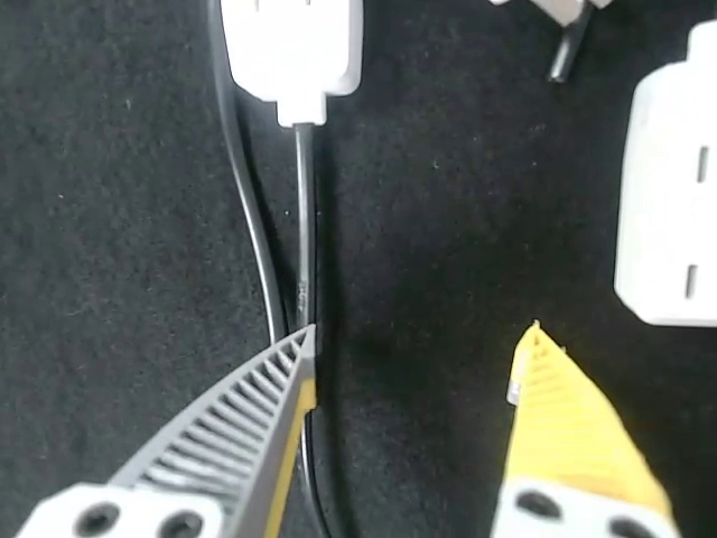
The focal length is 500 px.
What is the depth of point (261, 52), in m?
0.113
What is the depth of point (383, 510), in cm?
13.3
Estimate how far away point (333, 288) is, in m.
0.131
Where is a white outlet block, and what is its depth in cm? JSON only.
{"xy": [294, 44], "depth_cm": 11.1}
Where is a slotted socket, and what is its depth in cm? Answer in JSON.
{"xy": [672, 203], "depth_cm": 10.0}
